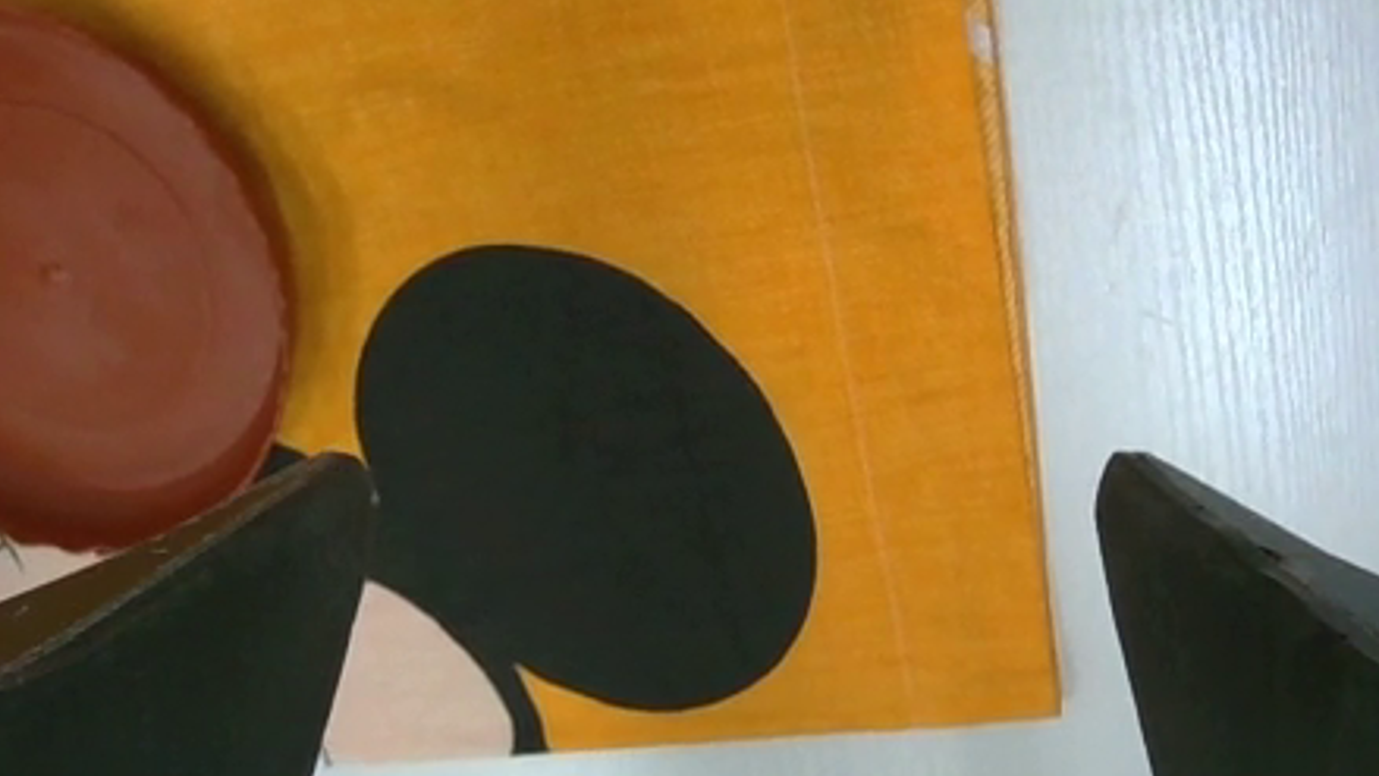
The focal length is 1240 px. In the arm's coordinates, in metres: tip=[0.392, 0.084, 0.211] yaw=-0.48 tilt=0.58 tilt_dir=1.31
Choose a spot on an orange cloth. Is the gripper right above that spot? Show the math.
Orange cloth: at (645, 29)
Spot straight below the gripper: (840, 167)
Offset right in the image ≈ -0.052 m
Offset up in the image ≈ 0.036 m
Image right, in the arm's axes = (cos(yaw), sin(yaw)) = (cos(-0.48), sin(-0.48)) = (0.887, -0.462)
Image up, in the arm's axes = (-sin(yaw), cos(yaw)) = (0.462, 0.887)
Move = offset right * image right + offset up * image up = -0.052 * (0.887, -0.462) + 0.036 * (0.462, 0.887) = (-0.029, 0.056) m
Target = tip + move = (0.392, 0.084) + (-0.029, 0.056) = (0.363, 0.140) m
Distance to move = sqrt((-0.029)^2 + 0.056^2) = 0.063 m
Lined up (within 0.02 m)? 0.063 >= 0.02, so no
